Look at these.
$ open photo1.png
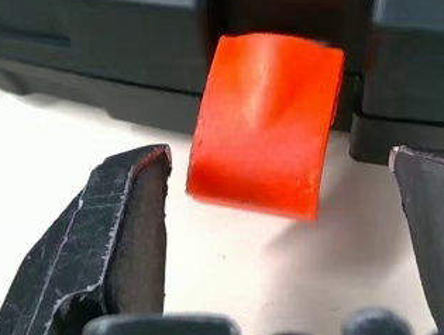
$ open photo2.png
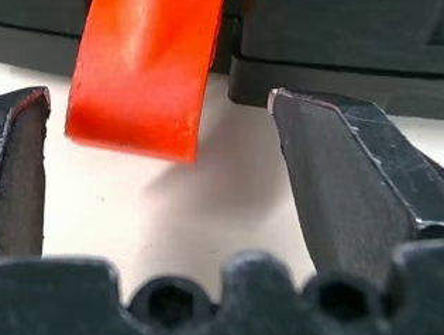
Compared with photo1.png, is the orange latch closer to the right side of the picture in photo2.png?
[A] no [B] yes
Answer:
A
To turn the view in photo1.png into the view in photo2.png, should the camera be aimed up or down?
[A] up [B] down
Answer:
B
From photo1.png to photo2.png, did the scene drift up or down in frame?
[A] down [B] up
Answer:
B
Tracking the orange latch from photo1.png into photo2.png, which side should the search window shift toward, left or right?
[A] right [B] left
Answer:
B
